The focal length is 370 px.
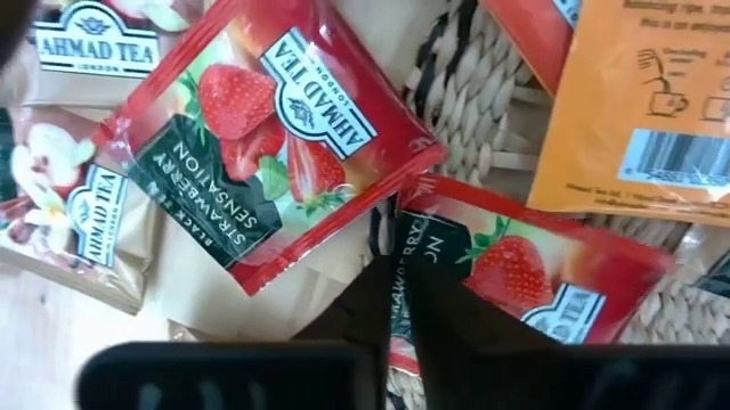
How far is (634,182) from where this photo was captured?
8.8cm

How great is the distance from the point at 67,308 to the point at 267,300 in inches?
3.04

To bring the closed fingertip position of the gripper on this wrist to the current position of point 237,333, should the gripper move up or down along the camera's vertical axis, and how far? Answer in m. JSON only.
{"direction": "down", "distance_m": 0.025}

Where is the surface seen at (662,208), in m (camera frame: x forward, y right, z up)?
(0.090, 0.073, 0.000)

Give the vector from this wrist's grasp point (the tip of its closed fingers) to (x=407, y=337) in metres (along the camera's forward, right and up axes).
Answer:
(0.009, 0.003, -0.023)

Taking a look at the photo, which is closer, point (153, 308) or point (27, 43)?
point (27, 43)

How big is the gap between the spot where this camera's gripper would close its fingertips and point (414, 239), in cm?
1.1

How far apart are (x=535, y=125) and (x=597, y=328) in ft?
0.216

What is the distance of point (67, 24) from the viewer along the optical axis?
96mm

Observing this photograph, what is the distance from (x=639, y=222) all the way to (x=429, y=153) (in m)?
0.062

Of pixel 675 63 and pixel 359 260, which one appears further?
pixel 359 260

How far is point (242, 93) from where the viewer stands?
3.76 inches

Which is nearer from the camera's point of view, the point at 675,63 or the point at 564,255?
the point at 675,63

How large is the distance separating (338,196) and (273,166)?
0.020 metres

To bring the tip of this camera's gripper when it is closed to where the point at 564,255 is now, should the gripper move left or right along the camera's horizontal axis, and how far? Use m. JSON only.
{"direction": "right", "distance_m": 0.046}

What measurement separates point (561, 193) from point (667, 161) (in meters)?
0.024

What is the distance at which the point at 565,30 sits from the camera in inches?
3.15

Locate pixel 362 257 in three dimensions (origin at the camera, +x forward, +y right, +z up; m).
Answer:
(0.115, -0.002, -0.015)

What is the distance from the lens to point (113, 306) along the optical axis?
13.1 centimetres

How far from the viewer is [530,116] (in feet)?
0.304

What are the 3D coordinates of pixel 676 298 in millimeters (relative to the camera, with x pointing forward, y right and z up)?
(109, 92, -27)

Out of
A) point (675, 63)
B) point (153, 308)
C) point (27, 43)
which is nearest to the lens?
point (675, 63)

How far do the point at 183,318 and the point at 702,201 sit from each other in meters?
0.158

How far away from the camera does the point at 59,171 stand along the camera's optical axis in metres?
0.112

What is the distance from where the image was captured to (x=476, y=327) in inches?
2.51

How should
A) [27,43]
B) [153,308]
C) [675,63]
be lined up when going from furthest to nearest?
[153,308] → [27,43] → [675,63]

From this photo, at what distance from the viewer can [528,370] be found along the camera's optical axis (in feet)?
0.134
